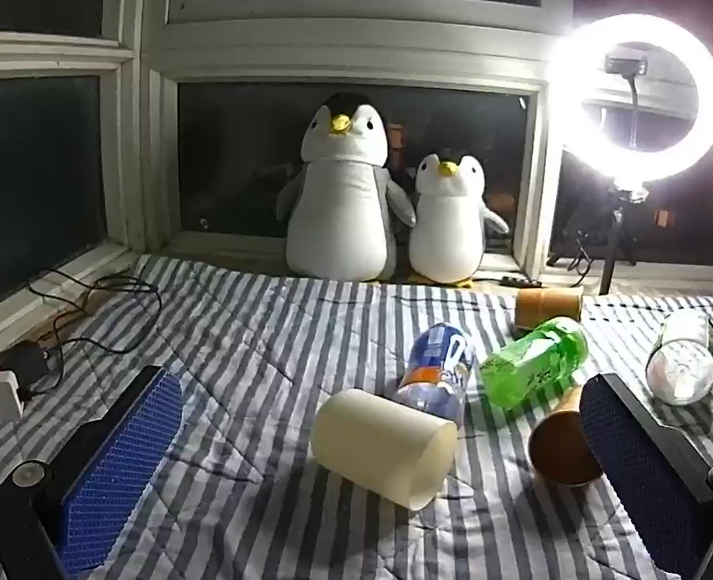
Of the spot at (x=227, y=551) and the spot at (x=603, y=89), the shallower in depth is the spot at (x=227, y=551).
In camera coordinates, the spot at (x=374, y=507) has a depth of 35.0 centimeters.
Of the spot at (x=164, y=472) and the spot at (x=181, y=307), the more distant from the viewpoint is the spot at (x=181, y=307).
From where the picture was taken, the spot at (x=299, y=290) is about 70.1 centimeters away.
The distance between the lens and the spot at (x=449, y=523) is 33.5 centimeters.
